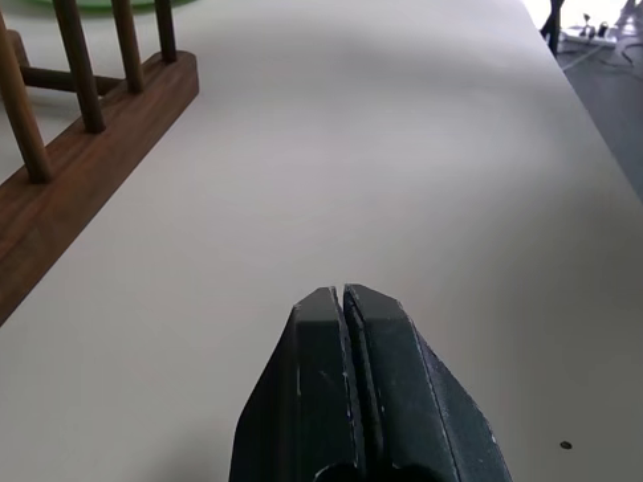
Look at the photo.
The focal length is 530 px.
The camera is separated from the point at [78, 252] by eighteen centimetres.
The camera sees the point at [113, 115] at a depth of twenty-two centimetres.
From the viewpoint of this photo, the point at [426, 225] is twenty centimetres away.
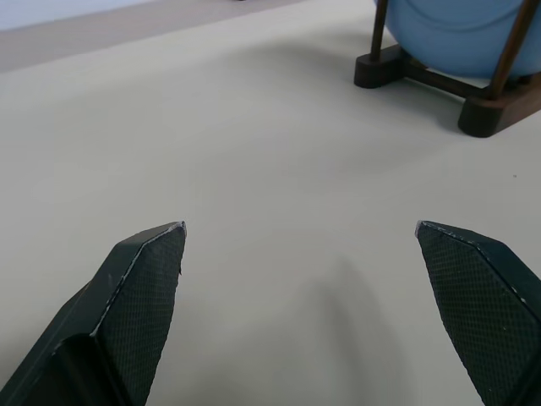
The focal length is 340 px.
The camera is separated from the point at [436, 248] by nine centimetres.
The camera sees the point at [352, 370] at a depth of eleven centimetres.
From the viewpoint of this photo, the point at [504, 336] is six centimetres away.
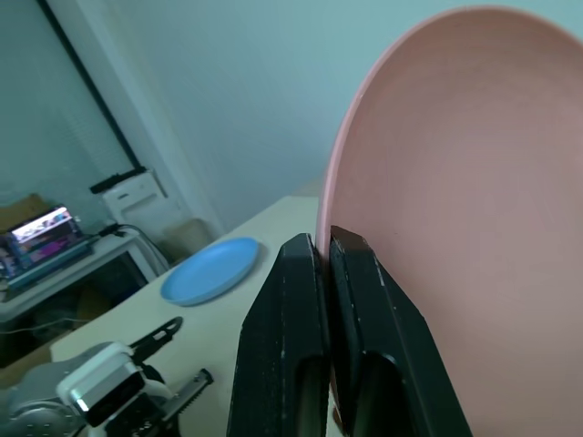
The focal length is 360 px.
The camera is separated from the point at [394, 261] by twelve centimetres.
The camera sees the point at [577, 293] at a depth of thirteen centimetres.
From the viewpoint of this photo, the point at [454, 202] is thirteen centimetres away.
